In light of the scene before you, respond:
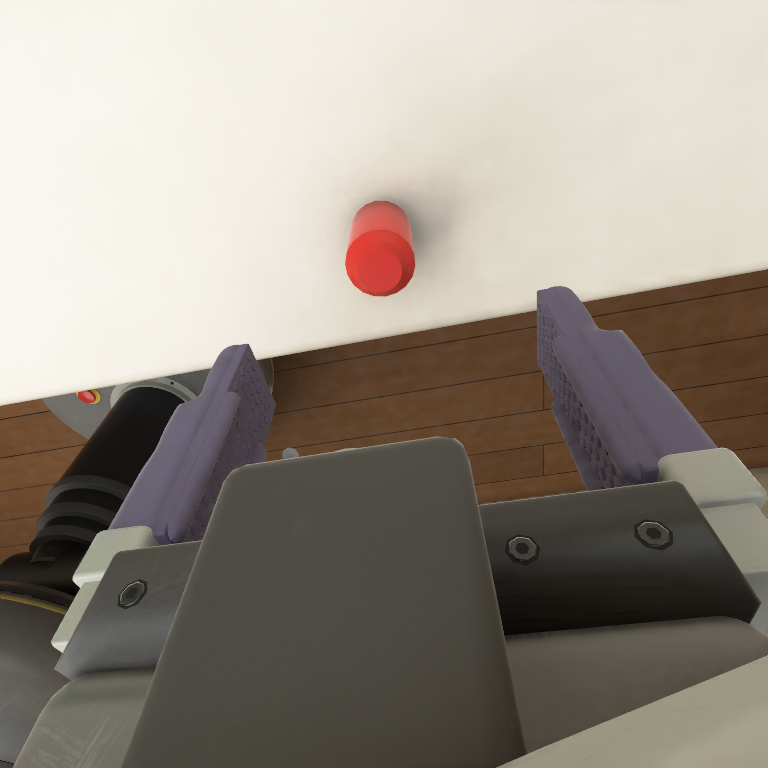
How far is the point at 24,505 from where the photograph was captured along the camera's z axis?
156.7 centimetres

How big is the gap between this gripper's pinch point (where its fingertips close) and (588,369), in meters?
0.067

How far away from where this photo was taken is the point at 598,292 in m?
0.298

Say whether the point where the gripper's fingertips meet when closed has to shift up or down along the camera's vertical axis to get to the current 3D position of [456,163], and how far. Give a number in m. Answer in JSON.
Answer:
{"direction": "up", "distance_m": 0.110}

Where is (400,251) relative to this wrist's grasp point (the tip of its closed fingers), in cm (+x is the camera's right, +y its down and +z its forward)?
(0.4, -5.4, 6.7)

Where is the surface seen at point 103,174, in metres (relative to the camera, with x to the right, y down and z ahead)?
(-0.156, -0.116, 0.255)

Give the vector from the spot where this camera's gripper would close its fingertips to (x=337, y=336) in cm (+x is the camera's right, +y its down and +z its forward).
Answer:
(-3.6, -2.2, 16.1)

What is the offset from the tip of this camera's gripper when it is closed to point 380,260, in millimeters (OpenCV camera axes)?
(-5, -49, 66)

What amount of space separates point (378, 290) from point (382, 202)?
61mm

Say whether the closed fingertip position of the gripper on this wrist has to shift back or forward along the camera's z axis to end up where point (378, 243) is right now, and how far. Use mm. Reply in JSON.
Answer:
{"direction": "forward", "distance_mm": 64}

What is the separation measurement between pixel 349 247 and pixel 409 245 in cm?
3.0

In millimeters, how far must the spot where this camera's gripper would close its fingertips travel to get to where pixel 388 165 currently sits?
144

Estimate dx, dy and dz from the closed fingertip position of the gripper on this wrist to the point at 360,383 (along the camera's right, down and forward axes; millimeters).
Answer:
(-67, 10, 1088)

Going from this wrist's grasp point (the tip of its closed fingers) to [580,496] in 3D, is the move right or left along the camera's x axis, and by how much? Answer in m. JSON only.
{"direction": "right", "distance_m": 0.026}

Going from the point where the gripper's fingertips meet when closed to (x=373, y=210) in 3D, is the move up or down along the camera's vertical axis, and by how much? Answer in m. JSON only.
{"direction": "up", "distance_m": 0.083}

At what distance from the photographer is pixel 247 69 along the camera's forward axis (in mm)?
226

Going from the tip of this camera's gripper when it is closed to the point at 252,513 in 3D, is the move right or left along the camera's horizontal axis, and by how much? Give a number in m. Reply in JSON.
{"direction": "left", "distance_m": 0.019}

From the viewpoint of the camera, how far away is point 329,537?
4.8cm

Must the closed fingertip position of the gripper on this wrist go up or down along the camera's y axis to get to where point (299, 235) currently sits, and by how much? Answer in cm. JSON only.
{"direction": "up", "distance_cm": 7.8}

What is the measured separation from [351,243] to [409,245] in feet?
0.095
